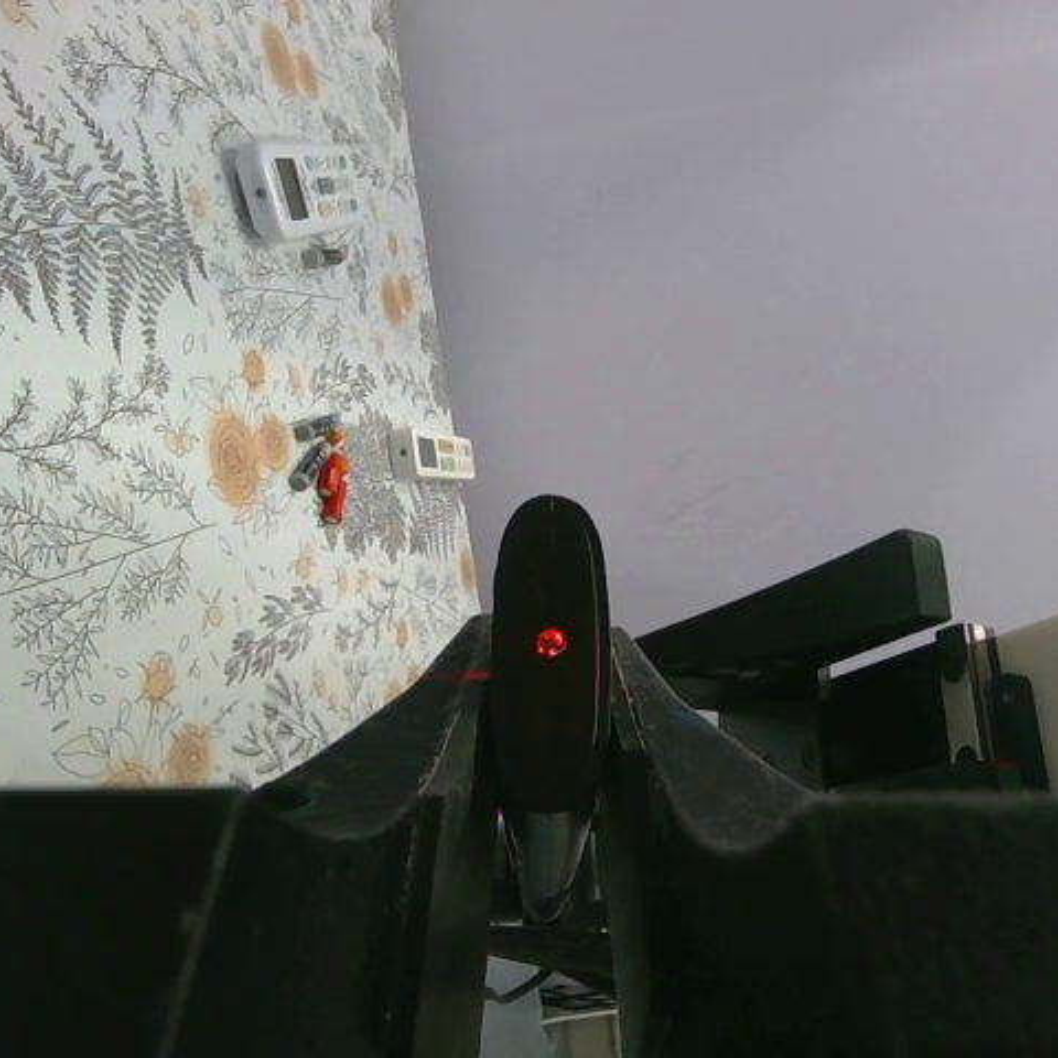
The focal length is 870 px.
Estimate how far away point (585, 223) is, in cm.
77.5
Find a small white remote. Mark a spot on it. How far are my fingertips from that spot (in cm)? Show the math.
Where the fingertips would meet: pixel (550, 641), depth ≈ 14.9 cm
Small white remote: pixel (298, 192), depth ≈ 46.2 cm
Forward = object depth − fingertip depth = 46.2 − 14.9 = 31.3 cm
Right of the fingertips ≈ -13.8 cm
Down from the fingertips ≈ -20.3 cm
Total distance = √(forward² + right² + down²) = √(31.3² + (-13.8)² + (-20.3)²) = 39.8 cm
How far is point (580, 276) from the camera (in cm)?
78.2
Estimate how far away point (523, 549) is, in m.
0.11
